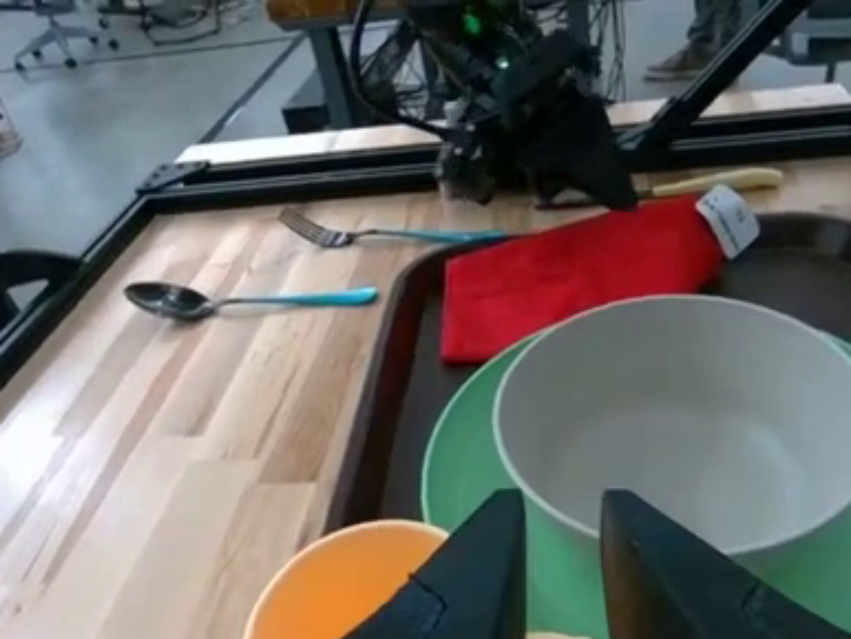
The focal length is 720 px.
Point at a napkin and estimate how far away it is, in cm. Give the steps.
Pixel: (637, 253)
Edge pixels: (443, 318), (709, 229)
Apparent span = √((709 - 443)² + (318 - 229)²) = 280 px
Actual span ≈ 20.7 cm
Depth = focal length × actual span / apparent span = 720 × 20.7 / 280 = 53.2 cm
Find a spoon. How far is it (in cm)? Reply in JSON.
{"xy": [175, 301], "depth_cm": 56.6}
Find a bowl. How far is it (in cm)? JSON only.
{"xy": [681, 399], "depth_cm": 39.6}
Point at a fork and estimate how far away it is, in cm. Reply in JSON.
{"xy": [332, 239], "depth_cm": 63.9}
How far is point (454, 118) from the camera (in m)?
0.524
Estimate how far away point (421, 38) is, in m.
0.507
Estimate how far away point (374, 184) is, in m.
0.702
